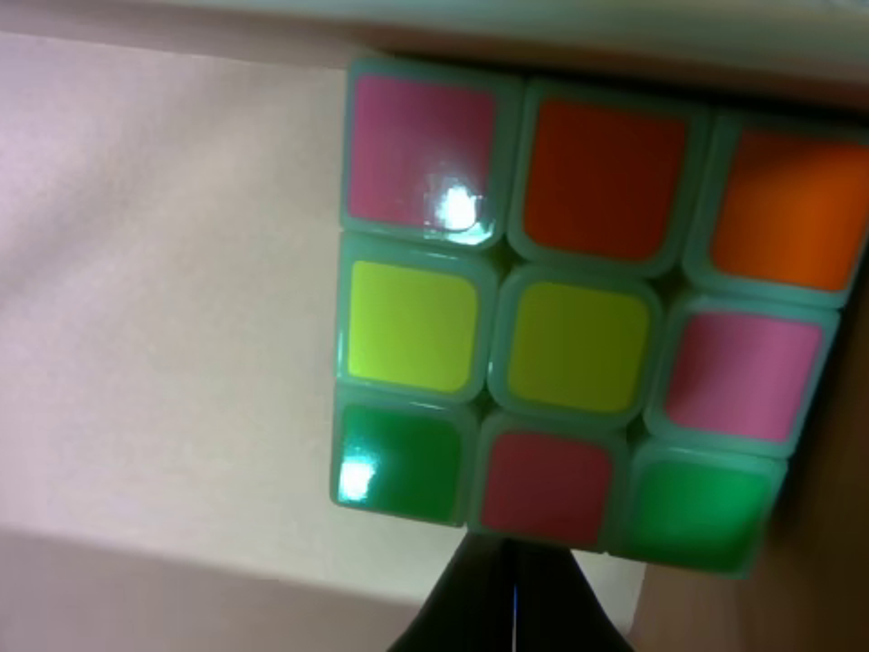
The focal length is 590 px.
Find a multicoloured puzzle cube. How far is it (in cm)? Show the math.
Location: (605, 241)
Opposite edges: (340, 282), (829, 354)
Size in the image = √((829 - 340)² + (354 - 282)²) = 494 px
Actual size ≈ 5.5 cm
Distance = focal length × actual size / size in the image = 590 × 5.5 / 494 = 6.6 cm
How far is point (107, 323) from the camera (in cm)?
13.7
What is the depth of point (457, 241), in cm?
6.4
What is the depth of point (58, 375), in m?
0.143
